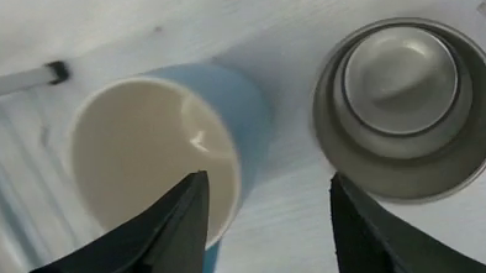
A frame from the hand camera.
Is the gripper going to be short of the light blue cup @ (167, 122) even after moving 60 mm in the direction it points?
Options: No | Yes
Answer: Yes
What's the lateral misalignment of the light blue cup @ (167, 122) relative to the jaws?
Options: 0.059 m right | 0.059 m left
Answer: 0.059 m left
